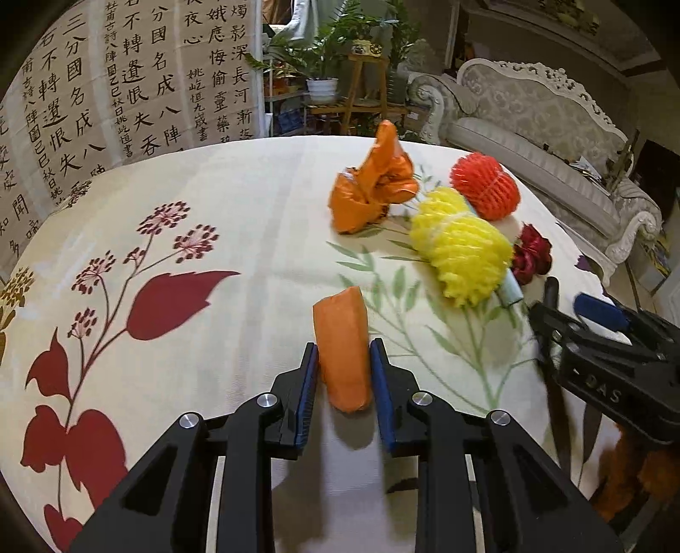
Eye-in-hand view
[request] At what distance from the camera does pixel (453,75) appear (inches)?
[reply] 103.2 in
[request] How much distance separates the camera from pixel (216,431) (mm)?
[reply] 64 mm
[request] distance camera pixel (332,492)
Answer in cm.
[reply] 8.5 cm
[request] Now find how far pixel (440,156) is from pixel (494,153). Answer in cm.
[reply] 129.8 cm
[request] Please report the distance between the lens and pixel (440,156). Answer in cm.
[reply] 31.8 cm
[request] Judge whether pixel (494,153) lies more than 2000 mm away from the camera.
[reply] no
